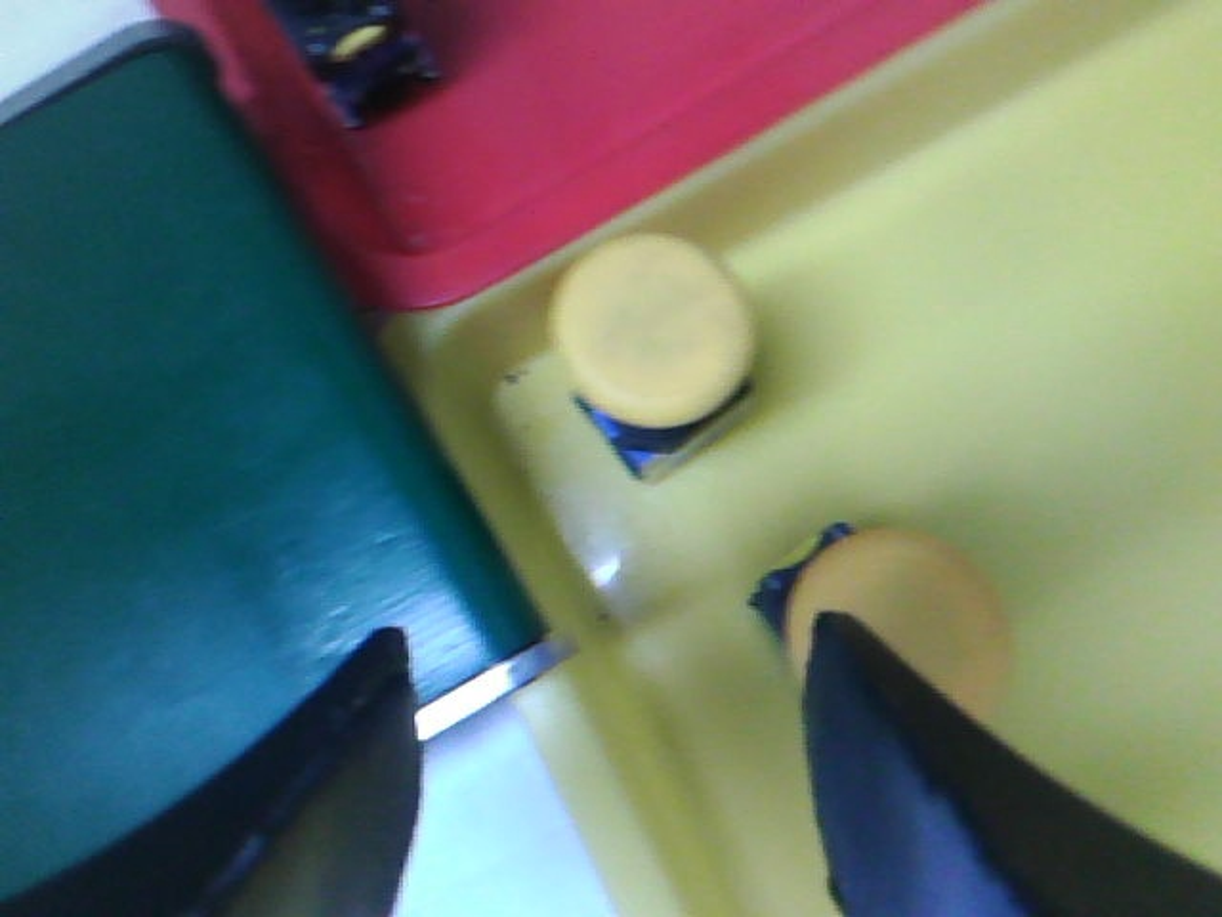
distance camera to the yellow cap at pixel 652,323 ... 179 millimeters
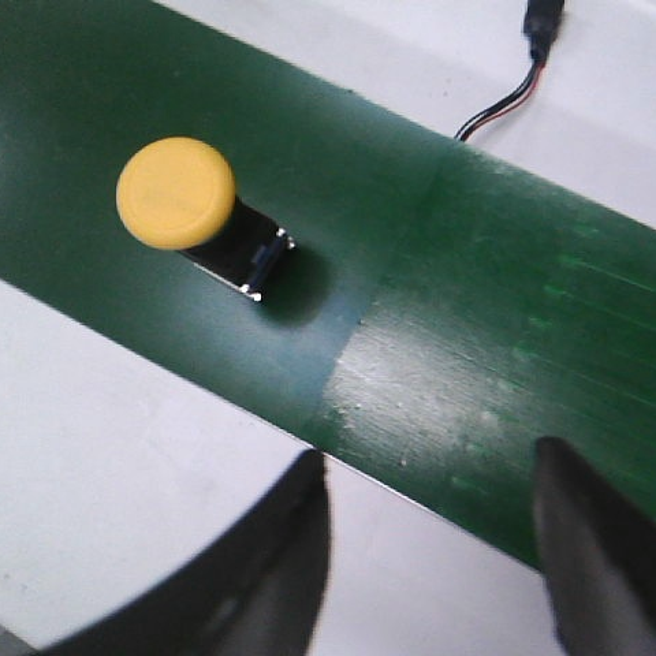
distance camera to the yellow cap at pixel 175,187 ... 203 millimeters
